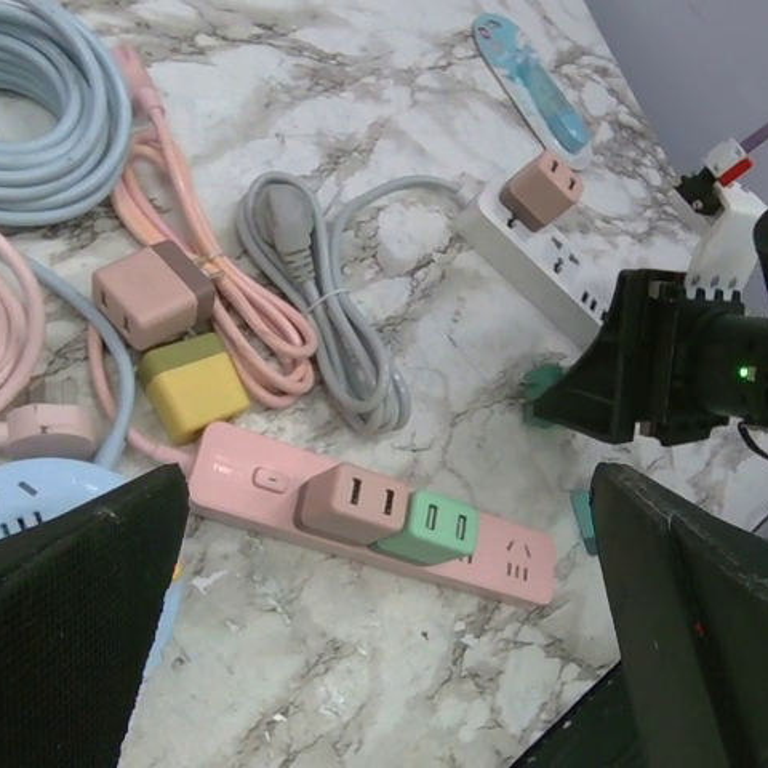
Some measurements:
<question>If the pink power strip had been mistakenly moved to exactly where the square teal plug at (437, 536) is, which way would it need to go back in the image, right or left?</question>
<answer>left</answer>
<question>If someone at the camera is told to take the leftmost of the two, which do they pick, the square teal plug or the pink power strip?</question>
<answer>the pink power strip</answer>
